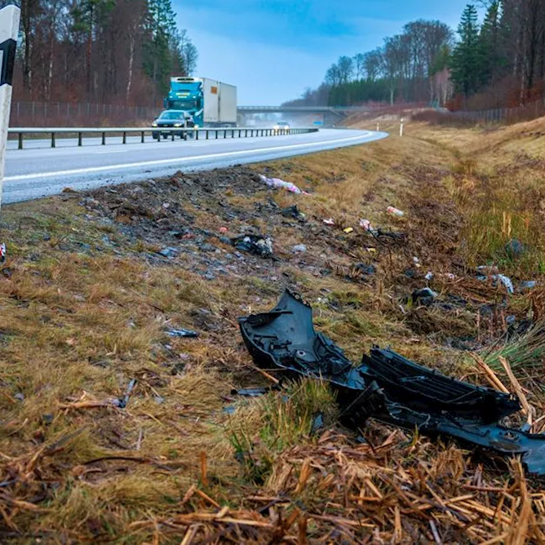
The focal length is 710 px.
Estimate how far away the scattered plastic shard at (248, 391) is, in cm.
388.5
